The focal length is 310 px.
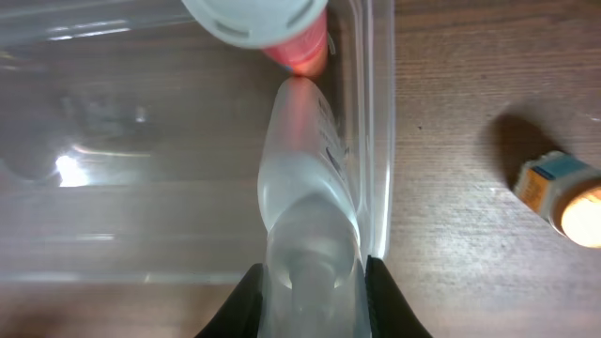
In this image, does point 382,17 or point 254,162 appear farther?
point 254,162

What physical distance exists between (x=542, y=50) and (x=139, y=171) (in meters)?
0.292

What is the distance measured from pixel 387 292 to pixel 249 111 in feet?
0.555

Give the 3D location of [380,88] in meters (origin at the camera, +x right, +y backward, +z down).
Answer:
(0.055, -0.201, -0.052)

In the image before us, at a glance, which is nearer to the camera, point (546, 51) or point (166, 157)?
point (546, 51)

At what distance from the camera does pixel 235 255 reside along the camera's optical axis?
0.875 ft

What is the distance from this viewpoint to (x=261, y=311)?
0.077 meters

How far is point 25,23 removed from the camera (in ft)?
0.691

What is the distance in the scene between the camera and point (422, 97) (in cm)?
20.0

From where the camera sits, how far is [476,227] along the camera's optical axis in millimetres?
231

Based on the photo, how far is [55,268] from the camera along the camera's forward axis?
298 millimetres

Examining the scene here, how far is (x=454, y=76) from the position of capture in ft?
0.633

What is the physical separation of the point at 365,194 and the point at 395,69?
0.090 meters

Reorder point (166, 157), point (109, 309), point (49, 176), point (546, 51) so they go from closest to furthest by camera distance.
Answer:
point (546, 51), point (166, 157), point (49, 176), point (109, 309)

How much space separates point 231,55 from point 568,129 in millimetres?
227

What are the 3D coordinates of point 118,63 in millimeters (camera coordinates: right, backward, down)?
(-127, -214, -74)

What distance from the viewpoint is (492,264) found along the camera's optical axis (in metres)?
0.242

